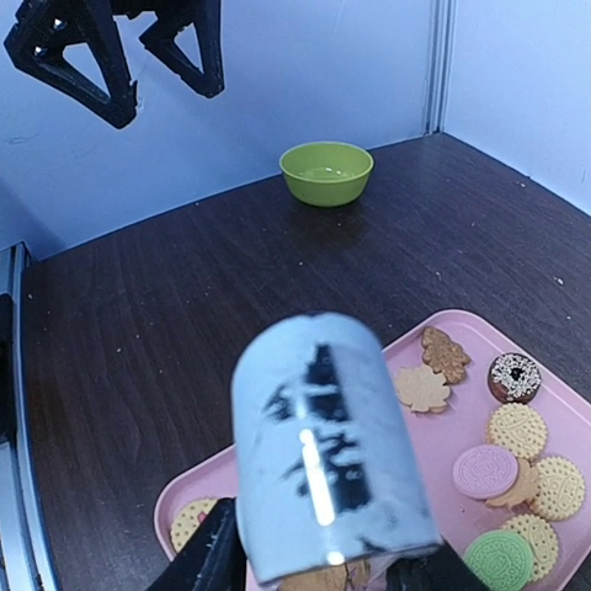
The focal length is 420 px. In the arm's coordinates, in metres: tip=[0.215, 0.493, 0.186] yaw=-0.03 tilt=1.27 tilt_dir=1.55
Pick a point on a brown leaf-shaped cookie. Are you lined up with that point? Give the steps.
Brown leaf-shaped cookie: pixel (446, 357)
Going straight down, the gripper lands at: (315, 516)
Error right in the picture ≈ 0.101 m
Error up in the picture ≈ 0.172 m
Picture right, in the arm's axes = (cos(yaw), sin(yaw)) = (cos(-0.03), sin(-0.03)) = (1.000, -0.030)
Picture up, in the arm's axes = (-sin(yaw), cos(yaw)) = (0.030, 1.000)
Move = error right * picture right + error up * picture up = 0.101 * (1.000, -0.030) + 0.172 * (0.030, 1.000) = (0.106, 0.169) m
Target = tip + move = (0.215, 0.493) + (0.106, 0.169) = (0.321, 0.662) m
Distance to move = sqrt(0.106^2 + 0.169^2) = 0.199 m
Lined up (within 0.02 m)? 0.199 >= 0.02, so no
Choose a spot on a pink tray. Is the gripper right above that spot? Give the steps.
Pink tray: pixel (582, 436)
Going straight down, the gripper lands at: (315, 516)
Error right in the picture ≈ 0.204 m
Error up in the picture ≈ 0.091 m
Picture right, in the arm's axes = (cos(yaw), sin(yaw)) = (cos(-0.03), sin(-0.03)) = (1.000, -0.030)
Picture up, in the arm's axes = (-sin(yaw), cos(yaw)) = (0.030, 1.000)
Move = error right * picture right + error up * picture up = 0.204 * (1.000, -0.030) + 0.091 * (0.030, 1.000) = (0.207, 0.085) m
Target = tip + move = (0.215, 0.493) + (0.207, 0.085) = (0.422, 0.578) m
Distance to move = sqrt(0.207^2 + 0.085^2) = 0.224 m
Lined up (within 0.02 m)? 0.224 >= 0.02, so no
